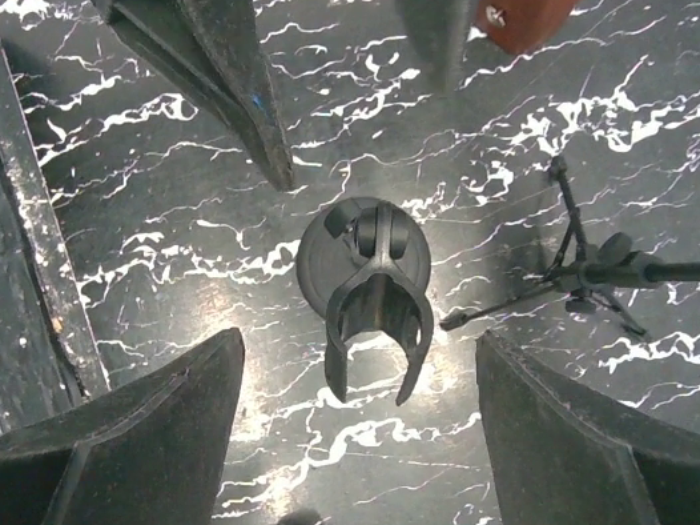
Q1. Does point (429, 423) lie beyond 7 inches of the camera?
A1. yes

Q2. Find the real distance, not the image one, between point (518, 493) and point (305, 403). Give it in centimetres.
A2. 36.2

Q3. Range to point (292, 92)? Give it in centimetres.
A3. 46.3

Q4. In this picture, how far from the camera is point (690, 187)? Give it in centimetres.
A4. 46.1

